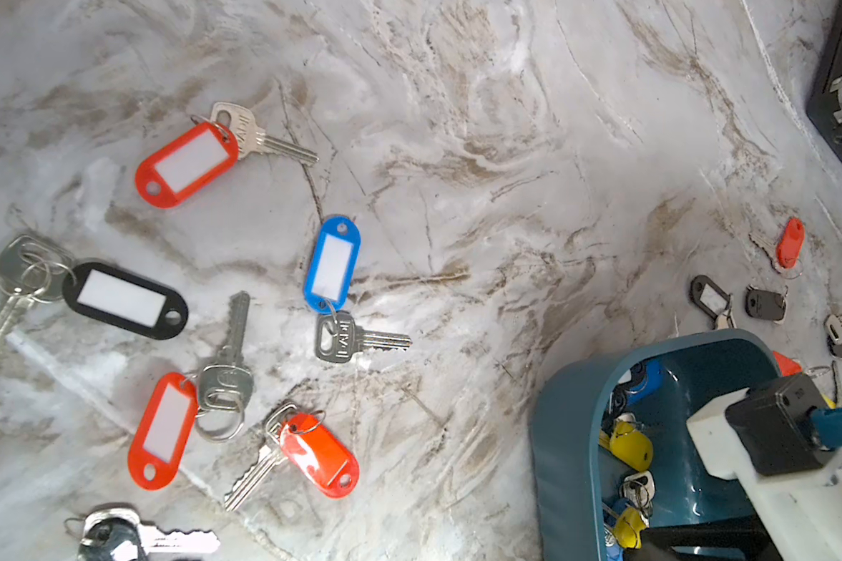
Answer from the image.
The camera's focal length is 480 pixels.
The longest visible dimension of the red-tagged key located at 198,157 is 0.048 m.
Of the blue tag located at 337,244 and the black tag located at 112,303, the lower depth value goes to the black tag.
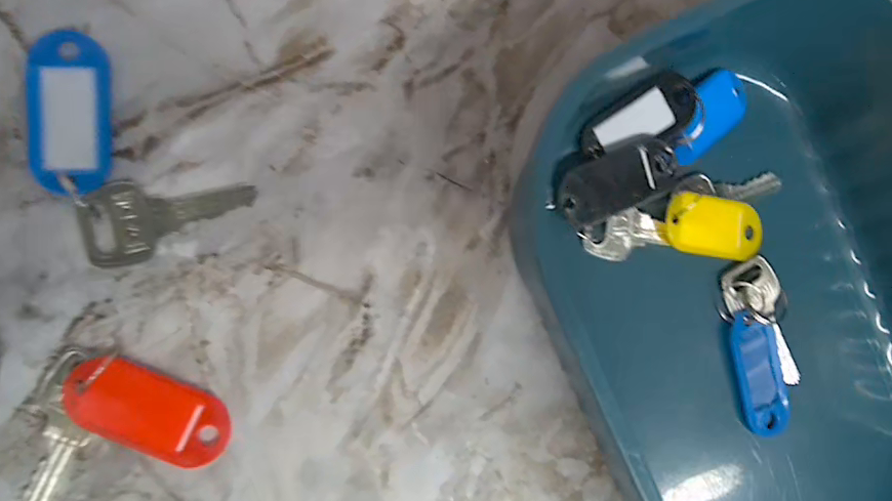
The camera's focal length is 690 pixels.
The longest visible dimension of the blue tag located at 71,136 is 0.045 m.
